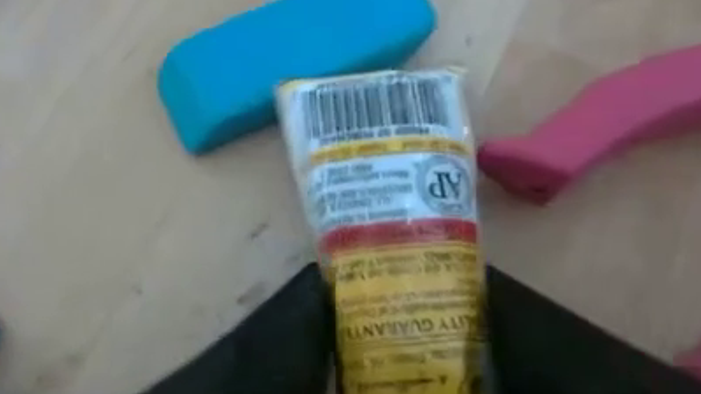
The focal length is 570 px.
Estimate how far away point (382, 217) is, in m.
0.083
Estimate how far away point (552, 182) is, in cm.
9.5
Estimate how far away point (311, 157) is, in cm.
8.7
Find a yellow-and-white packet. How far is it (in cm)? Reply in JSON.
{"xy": [380, 194], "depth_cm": 8.3}
